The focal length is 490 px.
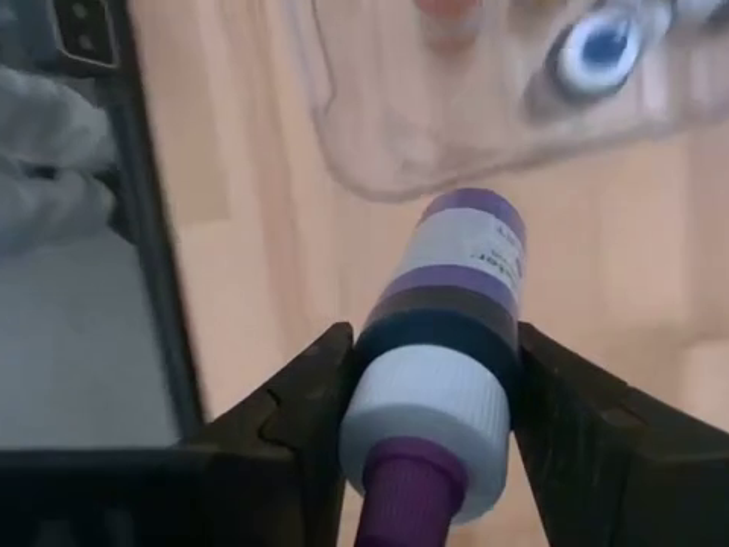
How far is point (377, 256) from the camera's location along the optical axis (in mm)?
313

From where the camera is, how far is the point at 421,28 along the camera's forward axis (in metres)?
0.28

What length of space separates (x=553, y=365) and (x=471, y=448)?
0.02 metres

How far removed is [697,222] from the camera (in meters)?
0.27

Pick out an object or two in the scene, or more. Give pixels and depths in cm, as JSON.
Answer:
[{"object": "purple bottle", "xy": [448, 289], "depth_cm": 9.3}, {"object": "white collar", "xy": [422, 407], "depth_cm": 7.6}]

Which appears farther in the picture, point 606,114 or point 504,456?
point 606,114

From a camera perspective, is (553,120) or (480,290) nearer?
(480,290)

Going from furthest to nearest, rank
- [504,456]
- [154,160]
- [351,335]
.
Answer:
1. [154,160]
2. [351,335]
3. [504,456]

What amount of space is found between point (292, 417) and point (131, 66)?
33.4 cm

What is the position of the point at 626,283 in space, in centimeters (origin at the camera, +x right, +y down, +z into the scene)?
(15.3, 0.6, 28.1)

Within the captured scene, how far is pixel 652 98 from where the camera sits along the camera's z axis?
0.26 m

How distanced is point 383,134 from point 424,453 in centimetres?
24.9

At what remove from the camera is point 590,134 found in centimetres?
27.1

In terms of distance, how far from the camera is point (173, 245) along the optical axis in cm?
34.6

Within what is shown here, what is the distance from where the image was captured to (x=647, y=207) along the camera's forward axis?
27.1cm

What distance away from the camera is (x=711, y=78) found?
0.25 meters

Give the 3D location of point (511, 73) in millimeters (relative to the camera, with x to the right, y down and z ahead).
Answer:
(83, -113, 275)

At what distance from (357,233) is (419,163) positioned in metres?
0.06
